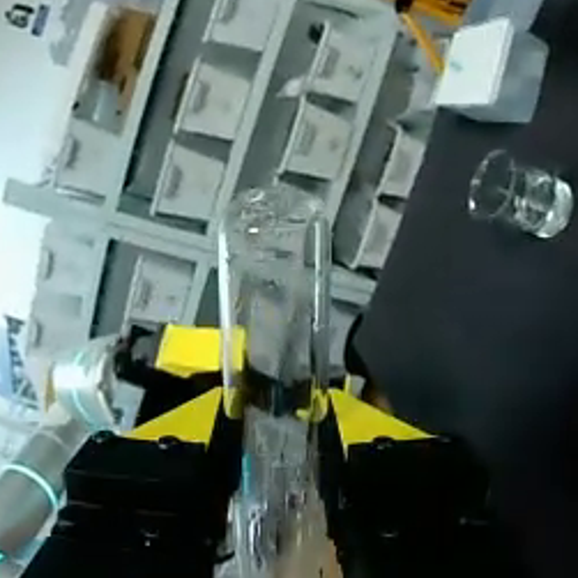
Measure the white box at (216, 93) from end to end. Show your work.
Real span ≈ 27.0 cm
Edge pixels: (204, 135), (225, 67)
Span in pixels = √((225 - 204)² + (135 - 67)²) = 71 px
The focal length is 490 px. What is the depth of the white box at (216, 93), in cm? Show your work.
Depth = focal length × real span / span in pixels = 490 × 27.0 / 71 = 186.3 cm
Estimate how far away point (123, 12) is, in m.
1.864
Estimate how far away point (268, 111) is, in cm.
206.6
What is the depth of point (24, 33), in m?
2.056
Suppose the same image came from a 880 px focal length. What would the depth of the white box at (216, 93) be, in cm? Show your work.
Depth = focal length × real span / span in pixels = 880 × 27.0 / 71 = 334.6 cm
